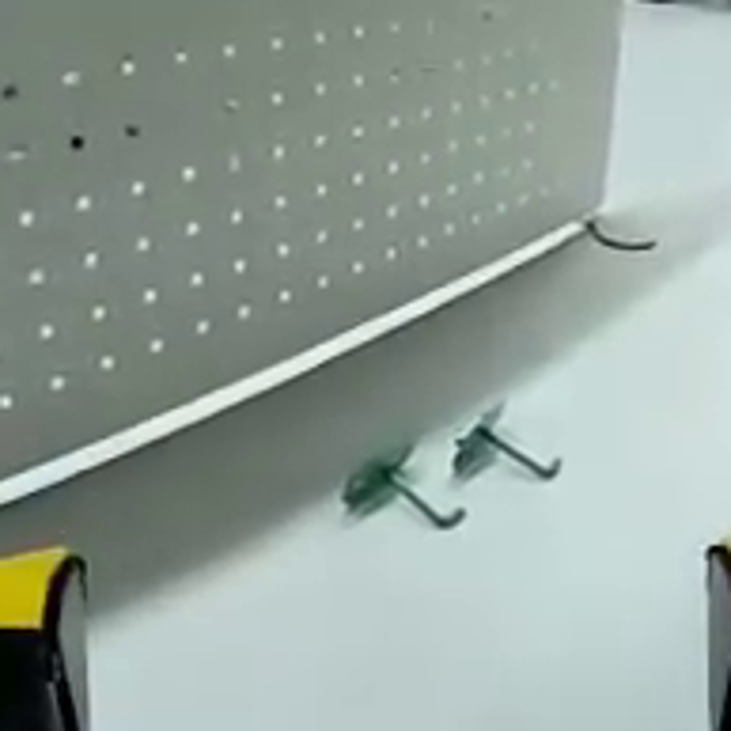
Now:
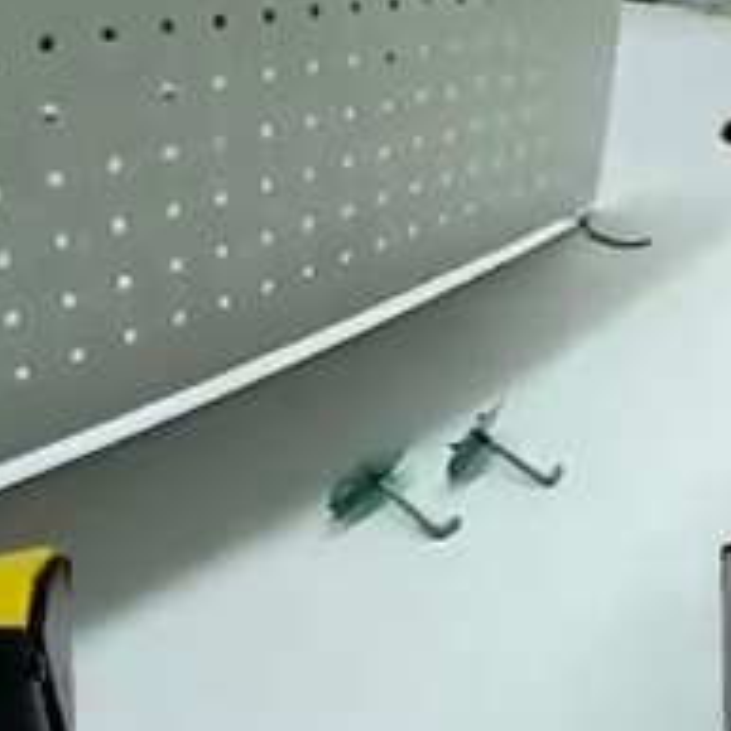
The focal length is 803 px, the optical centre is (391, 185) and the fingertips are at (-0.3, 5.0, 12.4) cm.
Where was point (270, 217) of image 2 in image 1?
[285, 232]
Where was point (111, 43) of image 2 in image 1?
[128, 75]
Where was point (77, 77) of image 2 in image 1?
[98, 108]
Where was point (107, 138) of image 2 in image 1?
[130, 163]
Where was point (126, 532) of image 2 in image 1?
[152, 528]
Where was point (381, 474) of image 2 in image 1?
[391, 469]
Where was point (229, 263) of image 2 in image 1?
[247, 275]
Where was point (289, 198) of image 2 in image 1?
[303, 213]
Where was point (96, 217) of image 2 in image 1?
[122, 236]
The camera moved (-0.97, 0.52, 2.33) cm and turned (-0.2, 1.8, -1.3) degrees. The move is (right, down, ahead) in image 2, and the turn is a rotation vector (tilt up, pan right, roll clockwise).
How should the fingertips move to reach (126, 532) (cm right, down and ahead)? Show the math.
In image 1: (152, 528)
Lens distortion: too large to triangulate
Depth ~ 28.2 cm
Right of the camera ~ -10.4 cm
Down from the camera ~ 13.6 cm
From the fingertips = (right, down, depth) - fingertips = (-10.4, 13.6, 28.2) - (-0.3, 5.0, 12.4) = (-10.1, 8.6, 15.8) cm
Between the fingers? no
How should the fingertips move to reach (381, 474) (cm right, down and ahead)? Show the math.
In image 1: (391, 469)
Lens distortion: small
Without the rotation = (391, 469) rotated by (0.2, -1.8, 1.3) degrees = (359, 466)
Disparity in x = 359 - 381 = -22 px
Pixels from centre = 359 - 391 = -32 px
Depth = (focal length * move right - pixels from centre * move ahead) / disparity = (803 * (-0.97) - (-32) * 2.33) / (-22) = (-778.91 - (-74.56)) / (-22) = -704.35 / (-22) = 32.0 cm
Right of the camera ~ -0.4 cm
Down from the camera ~ 12.0 cm
From the fingertips = (right, down, depth) - fingertips = (-0.4, 12.0, 32.0) - (-0.3, 5.0, 12.4) = (-0.1, 7.0, 19.6) cm
Between the fingers? no
